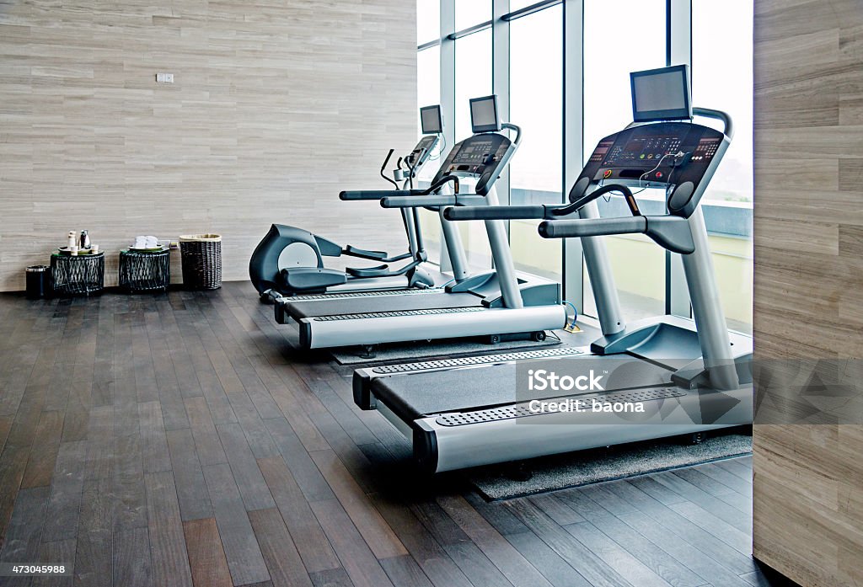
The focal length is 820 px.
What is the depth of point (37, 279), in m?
6.879
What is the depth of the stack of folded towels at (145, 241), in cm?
720.7
